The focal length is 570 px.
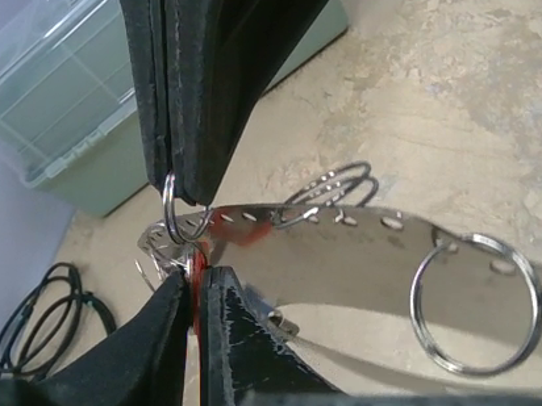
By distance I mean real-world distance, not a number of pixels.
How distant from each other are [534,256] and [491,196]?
6.2cm

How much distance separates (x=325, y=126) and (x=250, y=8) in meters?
0.48

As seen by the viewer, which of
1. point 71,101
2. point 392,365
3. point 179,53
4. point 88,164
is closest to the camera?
point 179,53

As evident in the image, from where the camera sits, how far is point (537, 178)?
43.2cm

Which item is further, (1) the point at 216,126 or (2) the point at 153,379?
(1) the point at 216,126

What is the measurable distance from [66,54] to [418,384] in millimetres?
450

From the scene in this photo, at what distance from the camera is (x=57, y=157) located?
62.7 centimetres

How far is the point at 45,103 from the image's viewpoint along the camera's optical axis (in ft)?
1.93

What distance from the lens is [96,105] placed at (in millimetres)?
604

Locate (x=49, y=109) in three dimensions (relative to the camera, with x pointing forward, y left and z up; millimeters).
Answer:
(594, 241, 101)

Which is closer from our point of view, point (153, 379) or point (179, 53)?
point (153, 379)

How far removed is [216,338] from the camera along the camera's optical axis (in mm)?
98

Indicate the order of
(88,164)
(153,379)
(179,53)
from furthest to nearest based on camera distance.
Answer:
(88,164)
(179,53)
(153,379)

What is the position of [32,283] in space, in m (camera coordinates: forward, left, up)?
(0.740, 0.321, -0.107)

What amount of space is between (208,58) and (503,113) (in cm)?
42.5

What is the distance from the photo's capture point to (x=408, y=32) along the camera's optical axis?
60.2 centimetres

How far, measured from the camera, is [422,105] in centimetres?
53.3

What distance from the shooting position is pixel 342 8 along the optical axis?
63.4 cm

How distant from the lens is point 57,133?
24.07 inches

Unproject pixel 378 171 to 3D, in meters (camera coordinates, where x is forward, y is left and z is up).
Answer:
(0.519, -0.096, 0.029)

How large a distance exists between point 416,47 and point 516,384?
34.9cm

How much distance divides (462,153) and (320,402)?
0.47m

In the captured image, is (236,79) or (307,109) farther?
(307,109)
